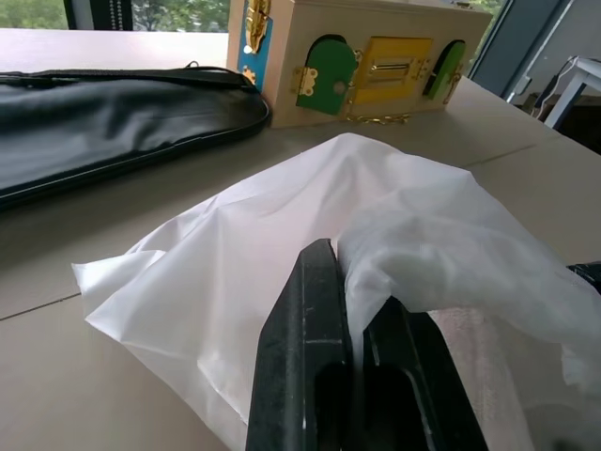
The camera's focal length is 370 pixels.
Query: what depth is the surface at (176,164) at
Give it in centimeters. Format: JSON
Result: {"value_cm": 34}
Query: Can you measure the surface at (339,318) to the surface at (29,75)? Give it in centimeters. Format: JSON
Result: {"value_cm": 42}
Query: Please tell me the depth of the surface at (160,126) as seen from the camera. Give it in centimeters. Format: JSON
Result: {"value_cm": 35}
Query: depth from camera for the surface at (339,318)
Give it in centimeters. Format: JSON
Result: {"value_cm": 6}
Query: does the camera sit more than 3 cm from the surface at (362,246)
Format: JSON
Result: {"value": true}
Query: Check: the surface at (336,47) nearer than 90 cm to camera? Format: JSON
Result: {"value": true}
